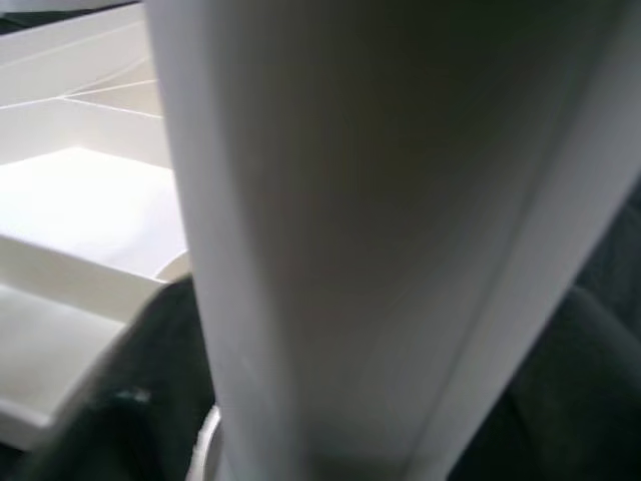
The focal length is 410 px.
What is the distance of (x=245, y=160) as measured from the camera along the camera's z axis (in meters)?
0.056

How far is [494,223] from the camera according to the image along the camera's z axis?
0.052 m

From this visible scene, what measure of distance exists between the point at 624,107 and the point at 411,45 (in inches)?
1.27

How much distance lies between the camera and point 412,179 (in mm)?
49

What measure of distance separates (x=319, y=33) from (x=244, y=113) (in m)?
0.014

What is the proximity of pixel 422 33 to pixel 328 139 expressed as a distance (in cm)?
1.5

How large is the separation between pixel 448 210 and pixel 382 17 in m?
0.023

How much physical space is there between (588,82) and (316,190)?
0.035m

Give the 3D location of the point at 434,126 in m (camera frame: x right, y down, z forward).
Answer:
(0.013, -0.013, 0.046)

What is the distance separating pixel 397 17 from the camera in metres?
0.042

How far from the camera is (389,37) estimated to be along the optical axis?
0.043 metres

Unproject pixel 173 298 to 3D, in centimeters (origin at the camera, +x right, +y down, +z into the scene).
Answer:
(-2.4, 1.0, 6.7)

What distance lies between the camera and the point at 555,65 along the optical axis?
0.045 metres

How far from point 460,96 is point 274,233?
0.029m

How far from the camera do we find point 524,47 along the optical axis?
1.68 inches

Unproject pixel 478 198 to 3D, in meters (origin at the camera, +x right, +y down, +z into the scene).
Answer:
(0.020, -0.005, 0.050)

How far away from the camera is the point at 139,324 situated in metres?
0.064

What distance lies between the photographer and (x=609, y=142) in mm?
55
